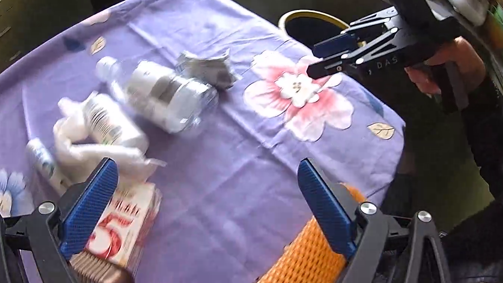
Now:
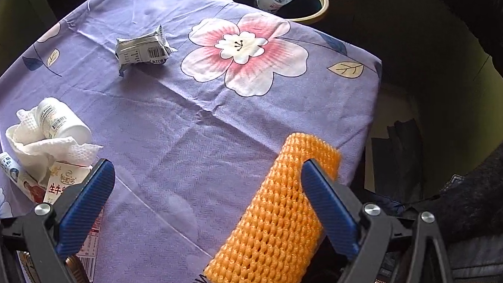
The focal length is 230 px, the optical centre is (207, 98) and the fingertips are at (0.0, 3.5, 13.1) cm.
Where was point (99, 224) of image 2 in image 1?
[146, 237]
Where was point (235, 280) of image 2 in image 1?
out of view
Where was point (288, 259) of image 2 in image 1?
out of view
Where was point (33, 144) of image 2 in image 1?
[85, 147]
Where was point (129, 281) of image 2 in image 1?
out of view
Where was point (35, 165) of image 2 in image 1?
[77, 167]
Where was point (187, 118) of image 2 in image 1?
[247, 150]
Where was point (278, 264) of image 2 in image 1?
out of view
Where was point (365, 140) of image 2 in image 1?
[385, 195]
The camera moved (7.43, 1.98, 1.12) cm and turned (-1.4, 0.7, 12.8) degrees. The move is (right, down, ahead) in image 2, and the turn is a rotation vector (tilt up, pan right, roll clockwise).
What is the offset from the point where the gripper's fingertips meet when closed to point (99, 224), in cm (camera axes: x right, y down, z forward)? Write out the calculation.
Match in image 1: (146, 237)
Lens distortion: too large to triangulate
Depth ≈ 18.1 cm
Right of the camera ≈ -10.4 cm
Down from the camera ≈ 12.2 cm
From the fingertips = (right, down, depth) - fingertips = (-10.4, 12.2, 18.1) - (0.0, 3.5, 13.1) = (-10.4, 8.7, 5.0) cm
Would the fingertips close on that exact spot? no
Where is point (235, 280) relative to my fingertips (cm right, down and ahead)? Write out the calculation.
Match in image 1: out of view, so can't triangulate
Depth ≈ 12.0 cm
Right of the camera ≈ 2.0 cm
Down from the camera ≈ 12.5 cm
From the fingertips = (right, down, depth) - fingertips = (2.0, 12.5, 12.0) - (0.0, 3.5, 13.1) = (2.0, 9.0, -1.1) cm
Would the fingertips close on that exact spot? no
